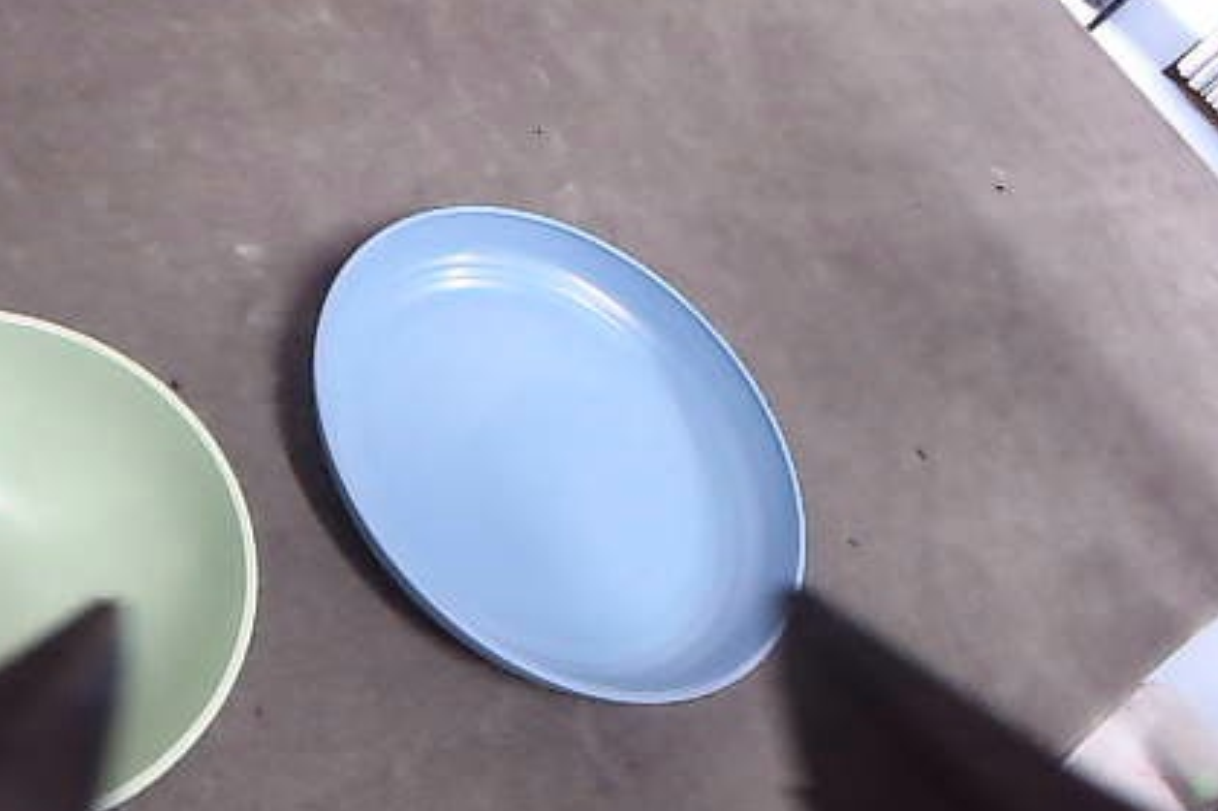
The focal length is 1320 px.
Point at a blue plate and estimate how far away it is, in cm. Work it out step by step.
Location: (559, 454)
Edges: (355, 255), (758, 657)
Apparent size = √((758 - 355)² + (657 - 255)²) = 569 px
Actual size ≈ 19.6 cm
Depth = focal length × actual size / apparent size = 1320 × 19.6 / 569 = 45.5 cm
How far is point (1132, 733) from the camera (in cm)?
54.8
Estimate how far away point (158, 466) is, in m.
0.363
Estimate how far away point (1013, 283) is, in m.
0.730
